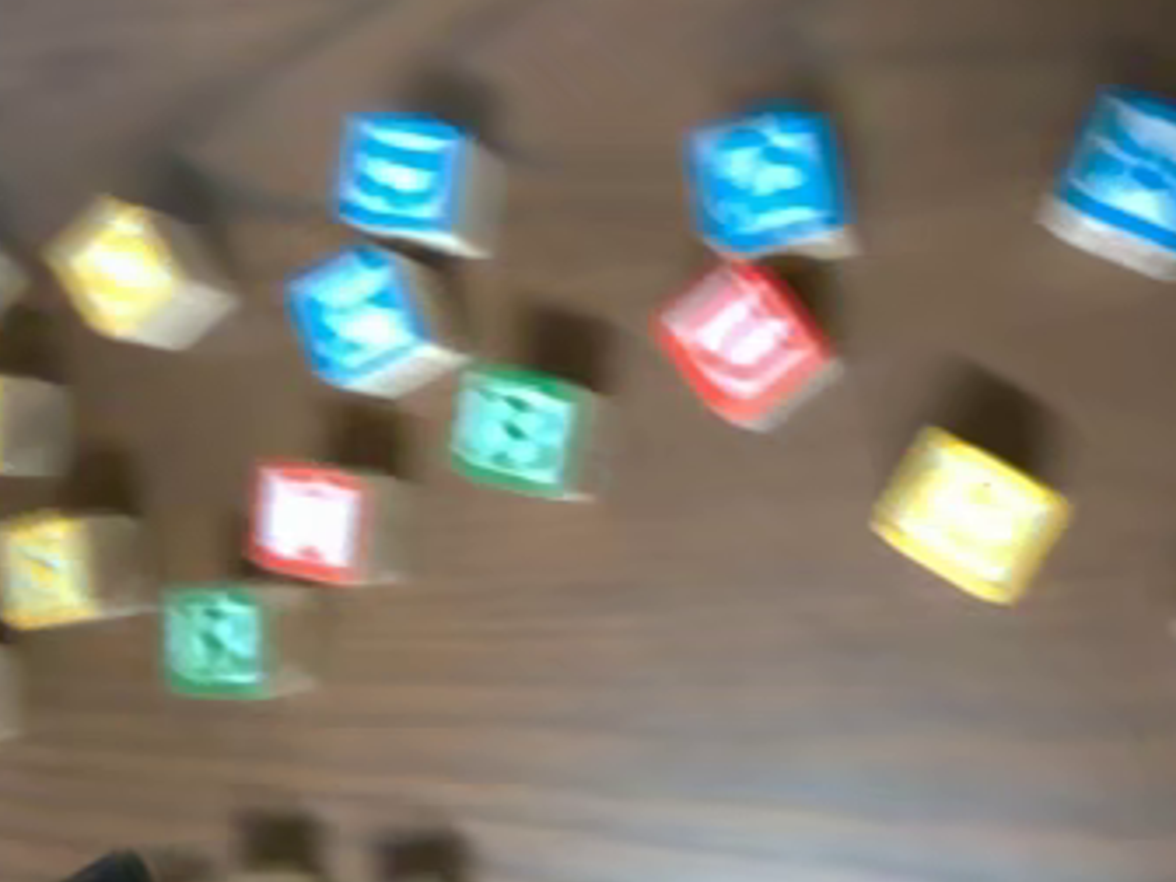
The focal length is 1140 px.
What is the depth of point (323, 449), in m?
0.351
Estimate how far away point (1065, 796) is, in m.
0.297
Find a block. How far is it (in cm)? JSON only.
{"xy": [967, 516], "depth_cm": 27.7}
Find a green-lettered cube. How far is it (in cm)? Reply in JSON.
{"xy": [523, 425], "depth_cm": 30.3}
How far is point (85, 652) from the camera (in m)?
0.373
